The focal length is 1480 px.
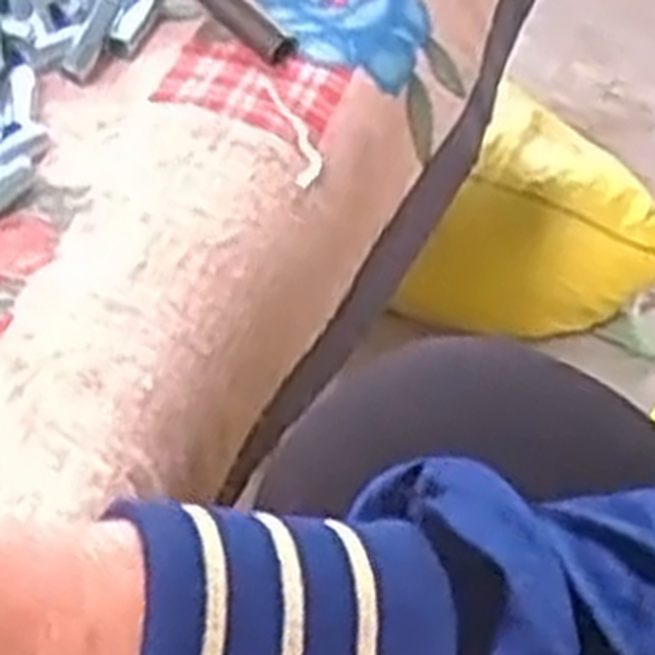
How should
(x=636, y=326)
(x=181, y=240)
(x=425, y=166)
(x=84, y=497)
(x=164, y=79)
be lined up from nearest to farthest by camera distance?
(x=84, y=497) → (x=181, y=240) → (x=164, y=79) → (x=425, y=166) → (x=636, y=326)

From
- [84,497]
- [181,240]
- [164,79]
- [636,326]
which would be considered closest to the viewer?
[84,497]

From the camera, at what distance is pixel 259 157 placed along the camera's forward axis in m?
0.571

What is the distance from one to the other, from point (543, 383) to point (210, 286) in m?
0.132

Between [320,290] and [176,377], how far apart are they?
5.21 inches

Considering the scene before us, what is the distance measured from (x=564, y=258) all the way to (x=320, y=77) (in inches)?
27.66

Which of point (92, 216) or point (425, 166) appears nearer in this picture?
point (92, 216)

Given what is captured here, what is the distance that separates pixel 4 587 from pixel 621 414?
0.228 metres

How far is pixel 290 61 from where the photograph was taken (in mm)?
629

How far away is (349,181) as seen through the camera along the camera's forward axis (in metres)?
0.615

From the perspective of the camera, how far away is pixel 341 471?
0.419 m

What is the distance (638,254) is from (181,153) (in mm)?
797

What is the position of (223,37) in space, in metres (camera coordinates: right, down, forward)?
(-0.045, -0.125, 0.633)

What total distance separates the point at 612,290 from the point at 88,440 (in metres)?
0.928

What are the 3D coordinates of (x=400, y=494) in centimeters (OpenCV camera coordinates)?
(1.5, 3.5, 31.6)

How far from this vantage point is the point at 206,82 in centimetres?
60.4

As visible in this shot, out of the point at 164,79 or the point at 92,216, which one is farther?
the point at 164,79

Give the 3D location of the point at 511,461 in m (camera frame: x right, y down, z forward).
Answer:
(0.053, 0.039, 0.430)

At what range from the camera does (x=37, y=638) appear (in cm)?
25.4

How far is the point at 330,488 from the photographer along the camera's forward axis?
0.418 meters

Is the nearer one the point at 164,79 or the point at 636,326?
the point at 164,79

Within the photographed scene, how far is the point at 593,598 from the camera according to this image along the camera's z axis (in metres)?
0.304

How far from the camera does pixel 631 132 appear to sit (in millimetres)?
1710
